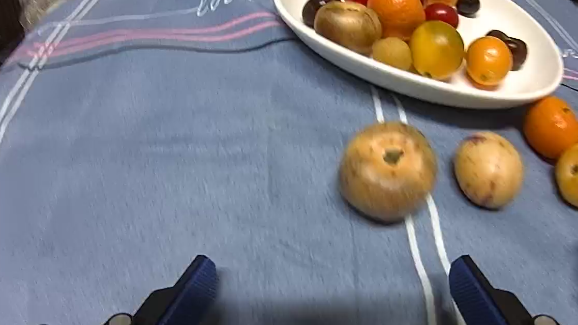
Does the tan round fruit @ (387, 174) measure less than 9 cm from side to side? (yes/no)
=> yes
Please tell me whether the tan round fruit @ (387, 174) or the dark wrinkled fruit @ (309, 11) is farther from the camera.
=> the dark wrinkled fruit
how far is it the blue cloth @ (169, 125) to the tan round fruit @ (387, 174)
Use cm.
=> about 12.5 cm
i need the depth for the blue cloth @ (169, 125)
Use cm.
=> about 16.6 cm
